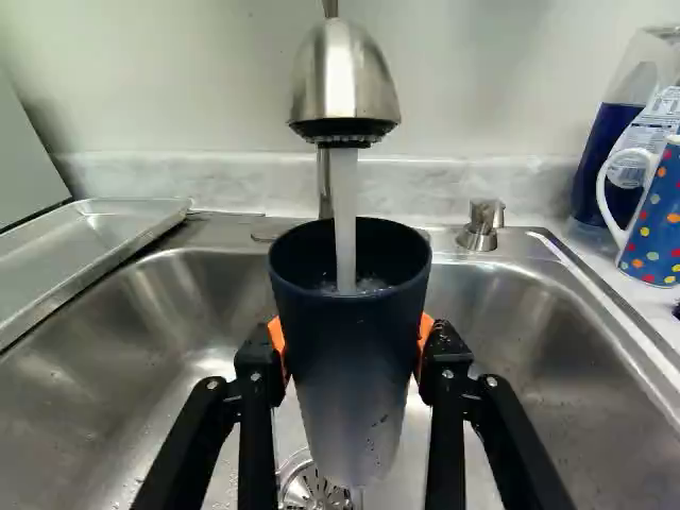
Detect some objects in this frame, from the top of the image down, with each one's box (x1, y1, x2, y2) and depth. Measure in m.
1. stainless steel sink: [0, 215, 680, 510], 0.272 m
2. metal sink strainer: [277, 448, 359, 510], 0.312 m

